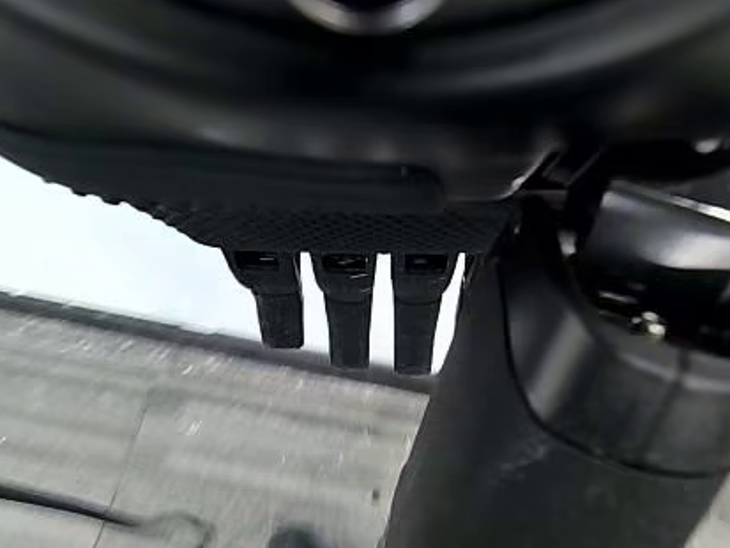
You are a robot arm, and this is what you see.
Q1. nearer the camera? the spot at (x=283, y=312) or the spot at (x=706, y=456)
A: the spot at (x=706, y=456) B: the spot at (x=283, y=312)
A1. A: the spot at (x=706, y=456)

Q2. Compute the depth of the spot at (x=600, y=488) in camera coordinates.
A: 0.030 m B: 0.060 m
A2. B: 0.060 m

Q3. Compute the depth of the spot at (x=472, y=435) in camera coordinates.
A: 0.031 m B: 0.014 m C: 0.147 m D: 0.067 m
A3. D: 0.067 m

